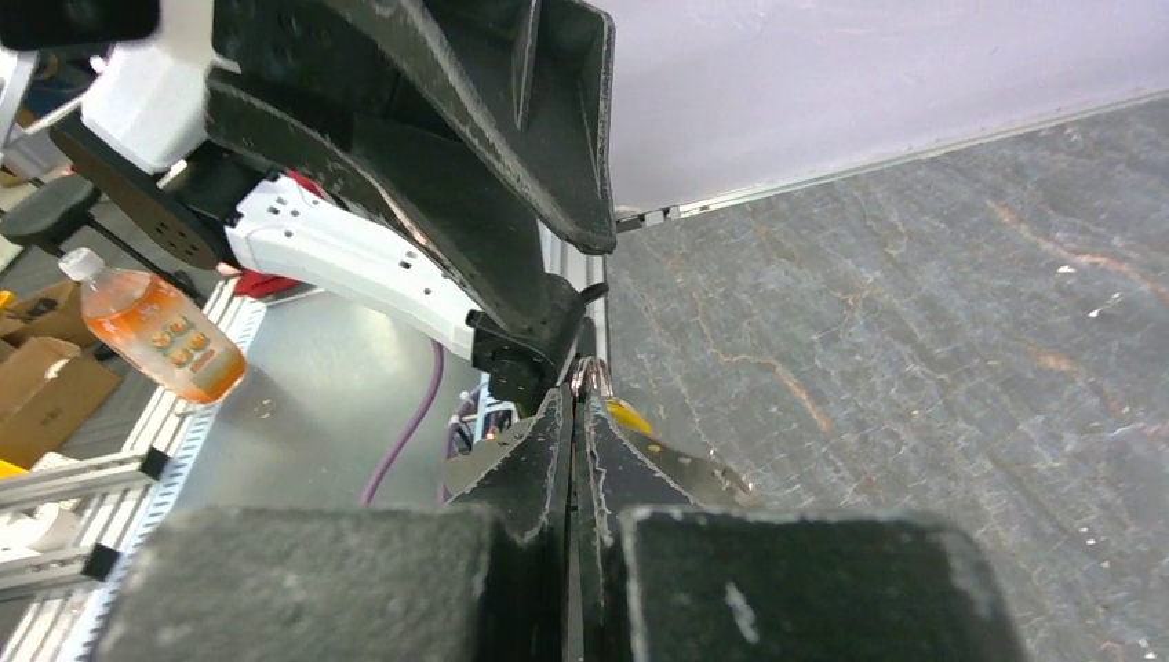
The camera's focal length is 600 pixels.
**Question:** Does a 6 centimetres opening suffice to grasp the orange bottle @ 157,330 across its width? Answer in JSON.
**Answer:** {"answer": false}

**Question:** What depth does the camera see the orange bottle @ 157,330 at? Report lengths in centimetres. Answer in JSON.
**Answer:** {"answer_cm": 60.4}

